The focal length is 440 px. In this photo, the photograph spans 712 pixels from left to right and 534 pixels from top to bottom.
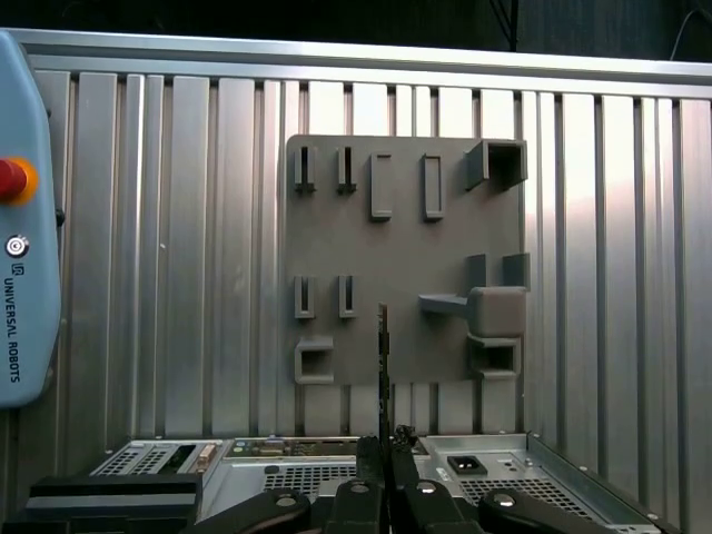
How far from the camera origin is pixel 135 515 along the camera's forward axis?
9.09 inches

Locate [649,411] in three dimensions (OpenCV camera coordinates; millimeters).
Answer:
(272, 128, 403)

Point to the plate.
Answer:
[401, 179]

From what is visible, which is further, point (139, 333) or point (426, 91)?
point (426, 91)

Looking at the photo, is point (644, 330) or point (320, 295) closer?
point (320, 295)

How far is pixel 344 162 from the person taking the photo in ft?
1.193

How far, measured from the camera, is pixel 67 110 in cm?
37.3

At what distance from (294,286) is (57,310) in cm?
18.4

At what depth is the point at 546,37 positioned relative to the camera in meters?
1.289

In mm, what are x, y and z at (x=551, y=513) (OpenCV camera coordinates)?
(45, 55, 101)

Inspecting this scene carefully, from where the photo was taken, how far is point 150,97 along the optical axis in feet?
1.247

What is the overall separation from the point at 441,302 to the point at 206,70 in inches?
11.18

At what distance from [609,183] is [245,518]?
43.1 centimetres

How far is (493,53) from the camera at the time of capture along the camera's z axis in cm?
40.6

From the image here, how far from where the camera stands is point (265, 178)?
0.385m

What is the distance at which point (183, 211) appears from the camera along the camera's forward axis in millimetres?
379

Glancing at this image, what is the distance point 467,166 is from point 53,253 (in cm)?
34.6

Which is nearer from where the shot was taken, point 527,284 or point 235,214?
point 527,284

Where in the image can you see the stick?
(384, 356)
